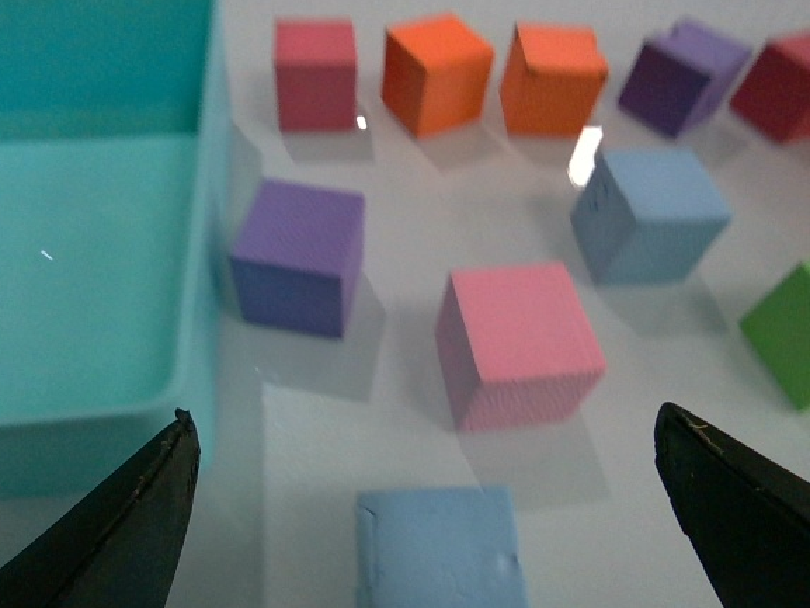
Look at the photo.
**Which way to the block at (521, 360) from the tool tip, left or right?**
right

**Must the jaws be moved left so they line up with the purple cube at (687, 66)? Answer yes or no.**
no

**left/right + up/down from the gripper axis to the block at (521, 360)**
right 0.062 metres, down 0.079 metres

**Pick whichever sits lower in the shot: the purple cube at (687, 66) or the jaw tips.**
the jaw tips

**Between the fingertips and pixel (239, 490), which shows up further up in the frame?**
the fingertips

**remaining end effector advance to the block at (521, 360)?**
0.120 metres

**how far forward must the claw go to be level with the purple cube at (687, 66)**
0.364 metres

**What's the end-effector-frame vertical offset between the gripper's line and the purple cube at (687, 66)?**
up 0.008 metres

